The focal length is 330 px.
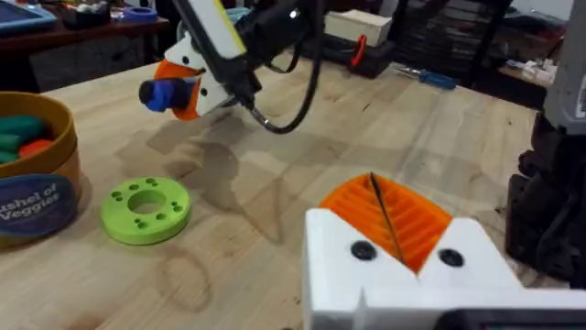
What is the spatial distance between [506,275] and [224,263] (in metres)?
0.279

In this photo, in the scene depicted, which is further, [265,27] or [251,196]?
[251,196]

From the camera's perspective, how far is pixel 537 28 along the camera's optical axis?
1869mm

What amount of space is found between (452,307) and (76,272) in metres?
0.335

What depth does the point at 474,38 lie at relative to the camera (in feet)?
5.396

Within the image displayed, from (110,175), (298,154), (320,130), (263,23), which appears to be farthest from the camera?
(320,130)

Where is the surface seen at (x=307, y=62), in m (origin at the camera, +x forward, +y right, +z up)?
(0.867, 0.044, 0.274)

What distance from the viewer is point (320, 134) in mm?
582

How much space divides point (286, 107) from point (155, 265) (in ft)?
1.315

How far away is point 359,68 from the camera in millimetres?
842

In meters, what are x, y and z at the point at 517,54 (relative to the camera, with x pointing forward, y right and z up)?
(1.906, 1.301, 0.650)

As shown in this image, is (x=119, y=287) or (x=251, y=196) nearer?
(x=119, y=287)

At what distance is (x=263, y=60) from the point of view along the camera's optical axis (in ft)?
1.331

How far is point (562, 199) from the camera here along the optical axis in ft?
1.367

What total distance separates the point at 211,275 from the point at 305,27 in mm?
284

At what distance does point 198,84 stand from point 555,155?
433 millimetres

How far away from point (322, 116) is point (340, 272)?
549 millimetres

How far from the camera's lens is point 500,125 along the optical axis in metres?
0.741

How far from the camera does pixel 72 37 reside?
995 mm

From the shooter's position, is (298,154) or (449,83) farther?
(449,83)

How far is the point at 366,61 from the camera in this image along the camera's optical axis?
81.9 cm

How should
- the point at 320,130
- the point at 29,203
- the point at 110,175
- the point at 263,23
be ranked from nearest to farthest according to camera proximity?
the point at 29,203 → the point at 263,23 → the point at 110,175 → the point at 320,130

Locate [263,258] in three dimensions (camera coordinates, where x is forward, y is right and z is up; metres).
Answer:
(0.354, -0.029, -0.095)
